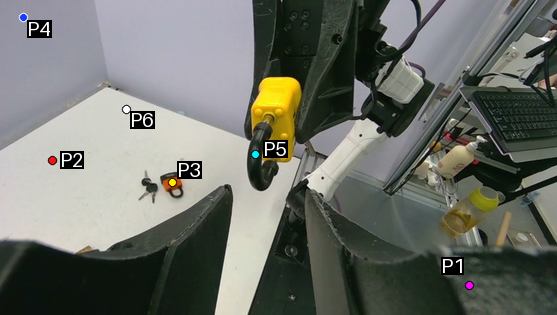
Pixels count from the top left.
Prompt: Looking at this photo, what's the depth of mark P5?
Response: about 14.8 centimetres

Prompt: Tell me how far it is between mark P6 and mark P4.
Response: about 31.3 centimetres

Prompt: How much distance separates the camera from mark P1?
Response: about 3.1 centimetres

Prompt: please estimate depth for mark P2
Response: about 69.8 centimetres

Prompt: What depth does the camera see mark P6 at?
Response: about 89.1 centimetres

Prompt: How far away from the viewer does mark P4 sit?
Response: about 65.9 centimetres

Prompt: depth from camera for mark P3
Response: about 71.1 centimetres

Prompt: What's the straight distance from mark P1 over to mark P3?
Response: about 73.8 centimetres

